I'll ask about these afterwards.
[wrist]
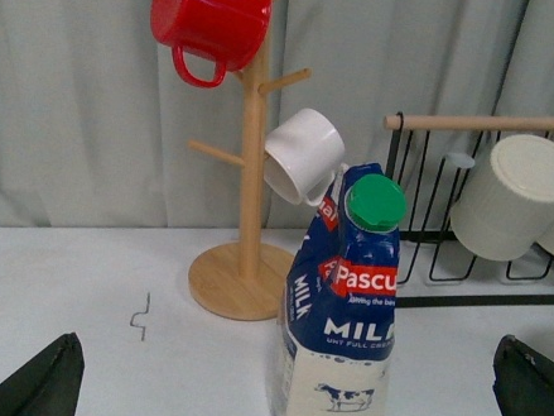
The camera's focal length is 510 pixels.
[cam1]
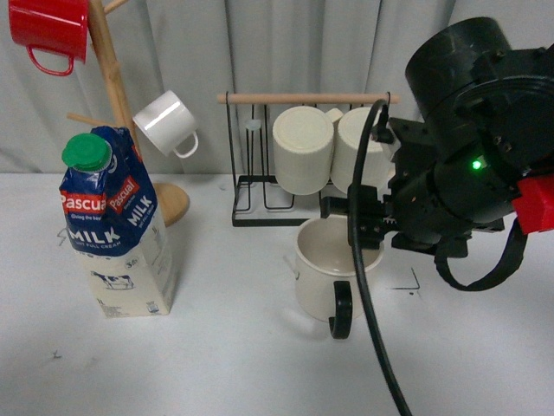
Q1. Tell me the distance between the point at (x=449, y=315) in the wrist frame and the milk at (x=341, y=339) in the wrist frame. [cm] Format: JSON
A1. {"value_cm": 26.8}

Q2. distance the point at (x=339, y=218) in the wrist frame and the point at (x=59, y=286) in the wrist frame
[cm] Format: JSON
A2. {"value_cm": 35.3}

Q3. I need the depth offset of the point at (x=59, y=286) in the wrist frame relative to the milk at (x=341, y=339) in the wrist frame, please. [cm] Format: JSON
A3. {"value_cm": 22.6}

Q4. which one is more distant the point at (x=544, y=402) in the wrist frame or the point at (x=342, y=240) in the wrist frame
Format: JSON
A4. {"value": "point at (x=342, y=240) in the wrist frame"}

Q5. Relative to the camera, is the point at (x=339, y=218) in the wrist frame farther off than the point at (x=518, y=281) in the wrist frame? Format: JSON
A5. {"value": false}

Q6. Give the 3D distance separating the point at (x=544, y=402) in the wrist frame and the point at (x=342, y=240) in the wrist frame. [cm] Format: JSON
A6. {"value_cm": 19.5}

